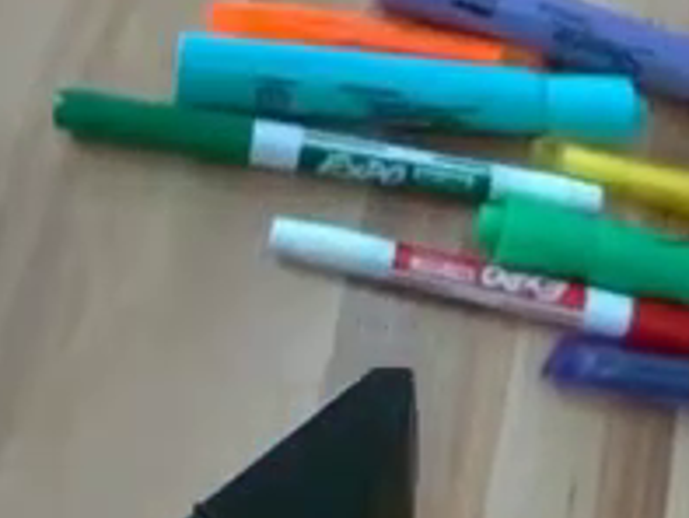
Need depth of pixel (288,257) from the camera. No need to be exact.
about 28 cm
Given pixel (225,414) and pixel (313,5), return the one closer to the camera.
pixel (225,414)
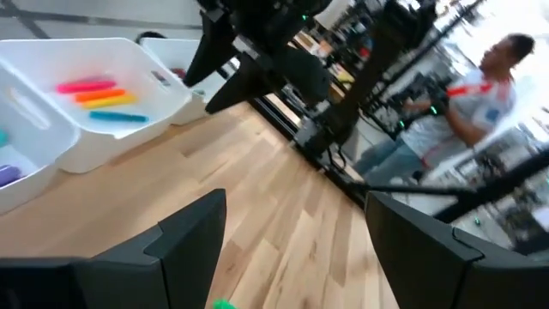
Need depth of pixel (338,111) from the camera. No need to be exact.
about 66 cm
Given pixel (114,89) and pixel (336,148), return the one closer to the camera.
pixel (114,89)
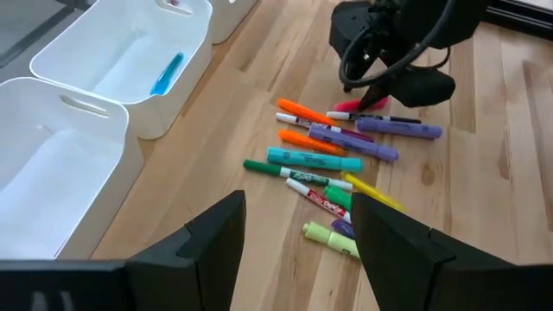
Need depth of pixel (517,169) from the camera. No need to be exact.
about 39 cm
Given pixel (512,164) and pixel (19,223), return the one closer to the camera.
pixel (19,223)
